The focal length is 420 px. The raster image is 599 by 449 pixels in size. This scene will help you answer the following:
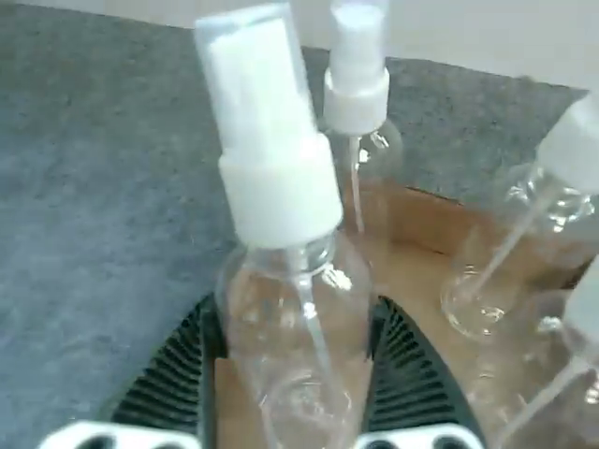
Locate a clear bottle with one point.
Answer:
(292, 313)

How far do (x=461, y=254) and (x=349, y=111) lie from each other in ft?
0.397

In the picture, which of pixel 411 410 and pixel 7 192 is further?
pixel 7 192

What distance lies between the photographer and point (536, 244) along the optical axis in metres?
0.149

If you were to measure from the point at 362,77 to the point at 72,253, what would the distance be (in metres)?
0.204

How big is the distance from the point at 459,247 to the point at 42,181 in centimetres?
26.8

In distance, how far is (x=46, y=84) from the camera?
1.141 ft

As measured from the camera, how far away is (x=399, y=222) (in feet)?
0.750

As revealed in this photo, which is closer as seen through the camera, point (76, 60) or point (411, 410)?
point (411, 410)

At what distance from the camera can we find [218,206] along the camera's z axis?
0.263 m

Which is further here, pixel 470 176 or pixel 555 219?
pixel 470 176

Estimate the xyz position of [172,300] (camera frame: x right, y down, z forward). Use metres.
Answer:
(-0.074, 0.041, 0.227)

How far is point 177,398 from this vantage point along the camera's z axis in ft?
0.262

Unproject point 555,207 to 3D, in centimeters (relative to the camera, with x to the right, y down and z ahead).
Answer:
(7.8, -0.6, 13.4)

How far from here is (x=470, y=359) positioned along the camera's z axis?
0.654ft

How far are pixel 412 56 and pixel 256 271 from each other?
296 mm

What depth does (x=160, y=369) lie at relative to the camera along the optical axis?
0.281 feet

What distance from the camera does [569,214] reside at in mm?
134
